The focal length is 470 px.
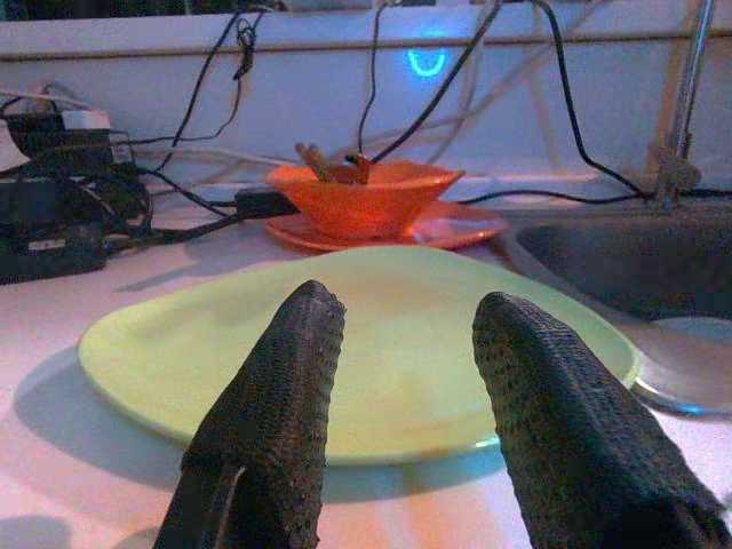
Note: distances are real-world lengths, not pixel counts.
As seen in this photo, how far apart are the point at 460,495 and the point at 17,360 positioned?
0.792 ft

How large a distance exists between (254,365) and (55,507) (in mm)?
134

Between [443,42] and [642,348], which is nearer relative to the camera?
[642,348]

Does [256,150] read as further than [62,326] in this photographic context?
Yes

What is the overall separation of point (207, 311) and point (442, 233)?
0.833ft

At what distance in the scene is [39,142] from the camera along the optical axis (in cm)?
52.0

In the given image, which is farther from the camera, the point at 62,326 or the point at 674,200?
the point at 674,200

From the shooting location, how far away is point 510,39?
1.771 ft

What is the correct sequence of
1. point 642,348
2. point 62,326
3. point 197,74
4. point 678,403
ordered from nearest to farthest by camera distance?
point 678,403, point 642,348, point 62,326, point 197,74

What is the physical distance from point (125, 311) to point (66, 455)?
9.4cm

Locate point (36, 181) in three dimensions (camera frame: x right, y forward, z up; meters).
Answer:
(-0.275, 0.373, 0.082)

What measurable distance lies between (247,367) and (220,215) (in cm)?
52.8

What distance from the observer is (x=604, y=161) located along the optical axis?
0.602 metres

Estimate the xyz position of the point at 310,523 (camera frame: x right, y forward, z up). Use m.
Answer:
(-0.009, 0.066, -0.035)

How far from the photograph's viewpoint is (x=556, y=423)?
2.50 inches

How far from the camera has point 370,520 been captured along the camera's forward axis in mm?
140

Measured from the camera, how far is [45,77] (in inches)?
23.80

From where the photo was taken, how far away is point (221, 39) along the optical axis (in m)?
0.550

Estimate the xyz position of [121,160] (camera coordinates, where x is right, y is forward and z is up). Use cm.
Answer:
(-31.1, 56.7, 15.0)

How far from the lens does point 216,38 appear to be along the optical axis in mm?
552

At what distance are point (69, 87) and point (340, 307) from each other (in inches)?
27.41

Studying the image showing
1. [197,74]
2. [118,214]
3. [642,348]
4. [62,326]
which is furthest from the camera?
[197,74]

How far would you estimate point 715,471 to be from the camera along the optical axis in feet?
0.513
